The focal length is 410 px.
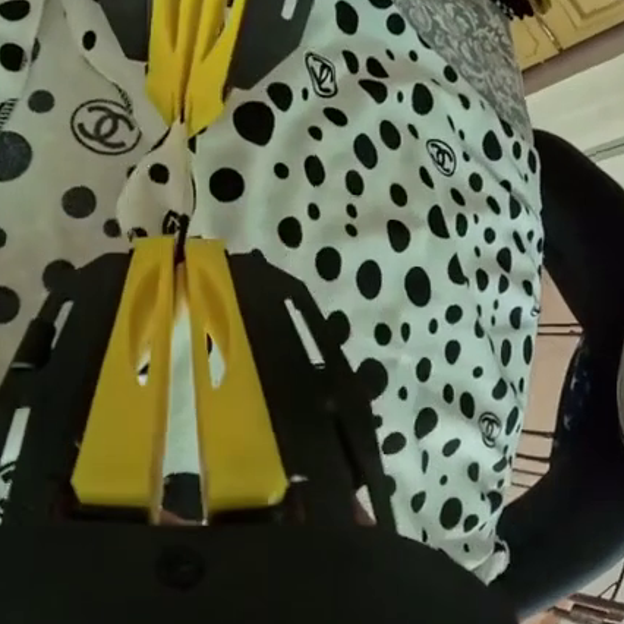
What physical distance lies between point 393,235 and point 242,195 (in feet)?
0.543

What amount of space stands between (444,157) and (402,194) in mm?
113

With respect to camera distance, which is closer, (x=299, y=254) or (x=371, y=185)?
(x=299, y=254)

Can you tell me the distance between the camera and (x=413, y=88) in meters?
0.438

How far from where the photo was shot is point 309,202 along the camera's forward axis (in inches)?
13.59

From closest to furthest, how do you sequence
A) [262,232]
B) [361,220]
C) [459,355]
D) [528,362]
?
[262,232] → [361,220] → [459,355] → [528,362]

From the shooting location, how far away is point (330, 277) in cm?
35.7

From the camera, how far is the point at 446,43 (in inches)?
21.33

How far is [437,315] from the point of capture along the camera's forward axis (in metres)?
0.445

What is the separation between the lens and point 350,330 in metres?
0.370

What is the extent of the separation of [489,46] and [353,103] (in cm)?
47.3

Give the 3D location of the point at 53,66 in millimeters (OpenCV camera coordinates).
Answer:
(-172, -173, 214)

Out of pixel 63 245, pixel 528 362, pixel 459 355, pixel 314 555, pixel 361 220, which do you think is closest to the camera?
pixel 314 555

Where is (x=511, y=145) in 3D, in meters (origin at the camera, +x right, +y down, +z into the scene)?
(0.314, -0.229, 0.570)

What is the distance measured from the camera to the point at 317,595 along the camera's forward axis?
0.172 ft

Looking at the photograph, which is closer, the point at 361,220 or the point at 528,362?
the point at 361,220

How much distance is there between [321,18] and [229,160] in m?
0.214

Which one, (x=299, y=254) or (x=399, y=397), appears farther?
(x=399, y=397)

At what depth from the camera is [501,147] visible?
54.9 centimetres

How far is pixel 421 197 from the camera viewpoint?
0.434 m

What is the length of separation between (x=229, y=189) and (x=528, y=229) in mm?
477

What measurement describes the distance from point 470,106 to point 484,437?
0.409m

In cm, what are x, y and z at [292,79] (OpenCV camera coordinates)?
(-0.8, -20.7, 33.8)
